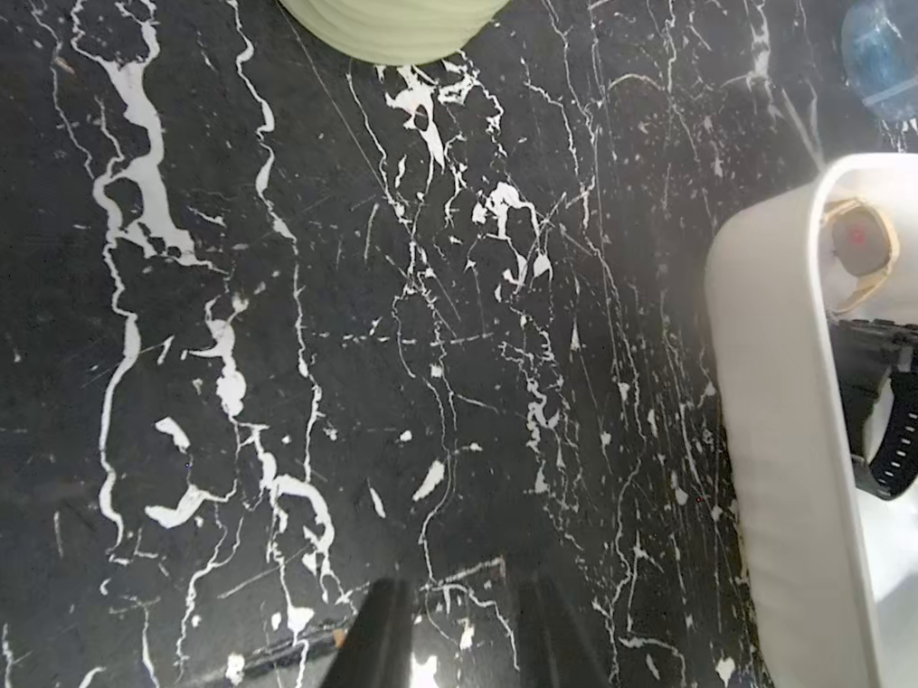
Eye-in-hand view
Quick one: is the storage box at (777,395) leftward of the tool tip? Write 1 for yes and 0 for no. 0
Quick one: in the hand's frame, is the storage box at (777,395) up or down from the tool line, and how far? 6.8 centimetres down
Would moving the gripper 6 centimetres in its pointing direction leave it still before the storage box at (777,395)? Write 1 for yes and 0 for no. 1
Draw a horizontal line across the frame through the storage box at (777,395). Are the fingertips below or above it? below
